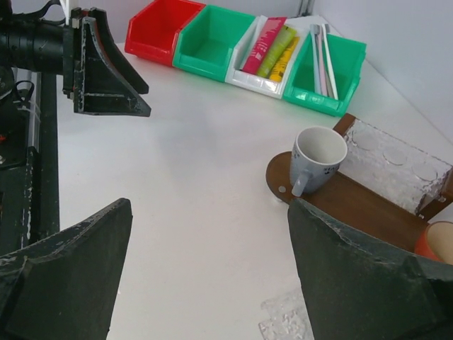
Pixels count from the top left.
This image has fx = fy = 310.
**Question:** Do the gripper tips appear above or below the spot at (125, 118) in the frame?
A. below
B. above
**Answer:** A.

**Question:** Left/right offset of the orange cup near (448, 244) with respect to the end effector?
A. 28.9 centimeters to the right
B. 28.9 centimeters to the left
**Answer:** A.

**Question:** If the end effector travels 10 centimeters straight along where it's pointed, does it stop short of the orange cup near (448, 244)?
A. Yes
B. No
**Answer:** B.

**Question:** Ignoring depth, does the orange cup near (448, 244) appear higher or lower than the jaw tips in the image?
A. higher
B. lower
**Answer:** B.

